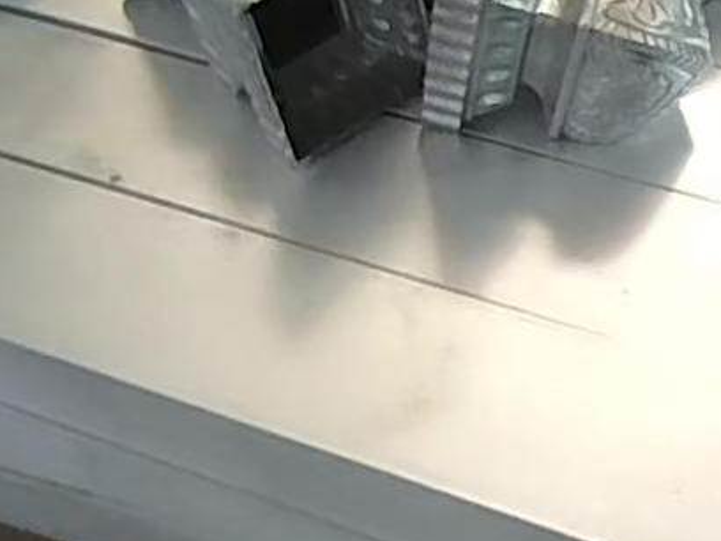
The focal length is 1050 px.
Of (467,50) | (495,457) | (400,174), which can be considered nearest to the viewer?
(495,457)

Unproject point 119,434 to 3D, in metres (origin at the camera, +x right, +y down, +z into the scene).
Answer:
(-0.133, 0.091, 0.617)

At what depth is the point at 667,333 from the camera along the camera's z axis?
0.504 metres

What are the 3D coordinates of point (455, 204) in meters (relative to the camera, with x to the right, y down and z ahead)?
(0.051, -0.036, 0.564)

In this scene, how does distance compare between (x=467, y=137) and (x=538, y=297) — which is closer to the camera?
(x=538, y=297)

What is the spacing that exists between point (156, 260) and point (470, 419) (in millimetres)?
190

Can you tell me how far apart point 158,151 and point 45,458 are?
0.185 metres

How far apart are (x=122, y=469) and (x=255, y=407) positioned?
5.49 inches

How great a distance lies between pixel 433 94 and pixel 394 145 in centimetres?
4.0

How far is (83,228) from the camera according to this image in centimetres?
58.6

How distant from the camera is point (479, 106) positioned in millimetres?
573

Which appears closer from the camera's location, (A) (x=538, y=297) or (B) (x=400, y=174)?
(A) (x=538, y=297)

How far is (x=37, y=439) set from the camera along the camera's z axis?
631 millimetres

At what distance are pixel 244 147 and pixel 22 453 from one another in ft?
0.701

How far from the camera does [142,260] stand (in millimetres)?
566

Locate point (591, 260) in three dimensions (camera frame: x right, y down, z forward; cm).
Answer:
(11.8, -0.5, 53.0)

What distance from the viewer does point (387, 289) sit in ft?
1.736

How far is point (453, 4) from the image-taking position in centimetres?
50.2

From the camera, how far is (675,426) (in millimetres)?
476

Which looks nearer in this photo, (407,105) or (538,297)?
(538,297)

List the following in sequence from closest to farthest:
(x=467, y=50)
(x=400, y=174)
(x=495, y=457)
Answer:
(x=495, y=457) → (x=467, y=50) → (x=400, y=174)

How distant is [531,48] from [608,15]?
52mm

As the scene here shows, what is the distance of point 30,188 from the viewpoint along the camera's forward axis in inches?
23.93
